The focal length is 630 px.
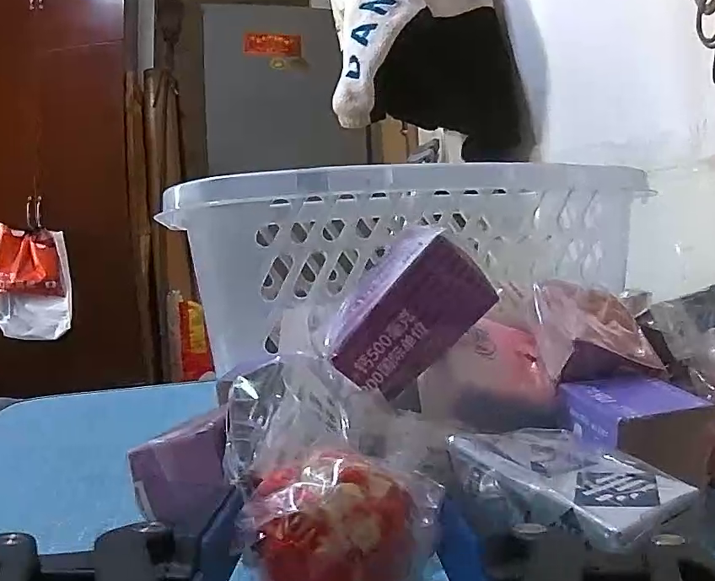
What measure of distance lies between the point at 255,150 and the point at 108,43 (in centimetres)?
85.4

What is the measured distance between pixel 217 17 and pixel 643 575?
122.85 inches

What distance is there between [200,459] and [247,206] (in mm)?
145

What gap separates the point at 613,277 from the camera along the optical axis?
1.167 feet

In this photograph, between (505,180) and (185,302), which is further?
(185,302)

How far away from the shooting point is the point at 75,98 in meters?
2.336

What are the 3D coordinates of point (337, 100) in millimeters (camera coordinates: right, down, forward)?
(-44, -447, 1435)

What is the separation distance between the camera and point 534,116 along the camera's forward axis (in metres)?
1.497

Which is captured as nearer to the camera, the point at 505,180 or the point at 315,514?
the point at 315,514

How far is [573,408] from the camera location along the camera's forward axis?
201 mm

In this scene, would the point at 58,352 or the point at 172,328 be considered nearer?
the point at 58,352

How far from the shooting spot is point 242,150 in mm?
2842

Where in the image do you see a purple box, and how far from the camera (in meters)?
(414,309), 0.217 meters

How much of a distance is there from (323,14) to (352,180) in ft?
9.521

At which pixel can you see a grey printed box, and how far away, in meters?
[583,484], 0.143 meters

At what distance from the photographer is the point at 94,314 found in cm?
240.2

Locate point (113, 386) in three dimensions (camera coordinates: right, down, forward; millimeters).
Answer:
(-1002, 381, 2428)

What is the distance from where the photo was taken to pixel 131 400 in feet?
1.377

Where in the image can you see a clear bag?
(334, 539)

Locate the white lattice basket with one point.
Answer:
[337,191]

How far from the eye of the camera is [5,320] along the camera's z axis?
226.3 centimetres
